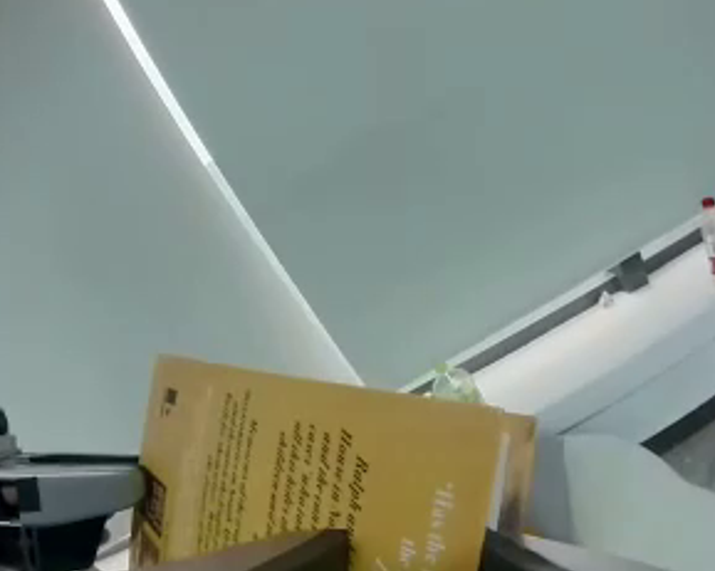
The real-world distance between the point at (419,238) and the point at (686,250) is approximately 0.816 meters.
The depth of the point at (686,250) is 0.873 meters.
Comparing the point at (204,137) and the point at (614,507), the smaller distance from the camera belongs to the point at (614,507).
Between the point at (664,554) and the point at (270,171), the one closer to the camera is the point at (664,554).
